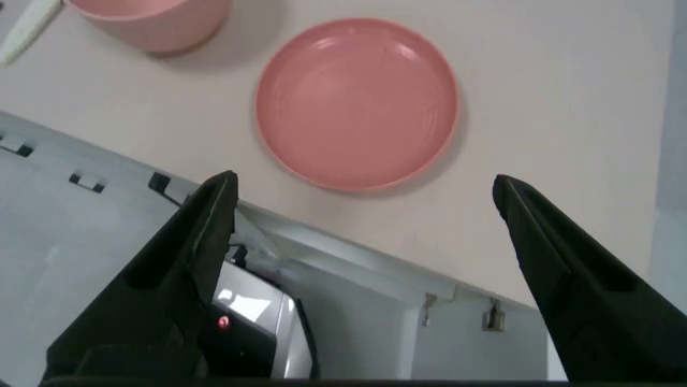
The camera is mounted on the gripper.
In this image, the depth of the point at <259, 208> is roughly 0.303m.
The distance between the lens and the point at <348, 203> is 0.299m.
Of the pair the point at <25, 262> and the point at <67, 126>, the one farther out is the point at <25, 262>.
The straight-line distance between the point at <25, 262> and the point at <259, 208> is 1.275m.
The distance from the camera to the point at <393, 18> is 0.374m.
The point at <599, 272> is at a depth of 0.086m.
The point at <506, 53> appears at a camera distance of 0.357m.
